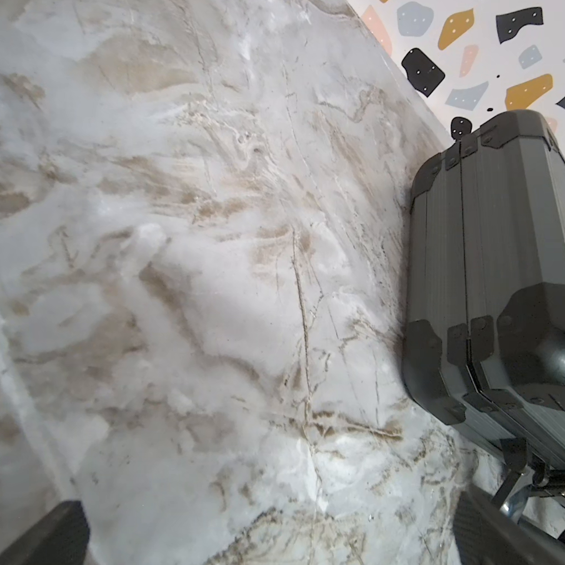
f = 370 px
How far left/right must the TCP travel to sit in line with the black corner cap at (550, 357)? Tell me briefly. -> It comes to 13.5 centimeters right.
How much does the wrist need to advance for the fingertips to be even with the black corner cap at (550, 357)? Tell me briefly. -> Around 8.8 centimeters forward.
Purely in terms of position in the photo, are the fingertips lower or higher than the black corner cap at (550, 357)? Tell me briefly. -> In the photo, the fingertips appear lower than the black corner cap at (550, 357).
